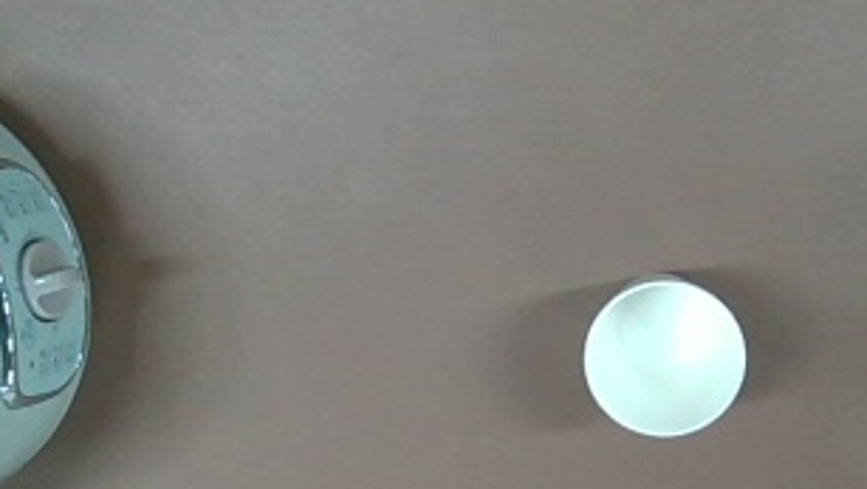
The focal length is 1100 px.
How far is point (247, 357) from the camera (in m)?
0.62
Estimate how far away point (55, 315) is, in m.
0.56
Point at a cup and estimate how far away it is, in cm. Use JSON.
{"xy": [662, 349], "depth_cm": 54.7}
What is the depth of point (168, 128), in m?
0.60
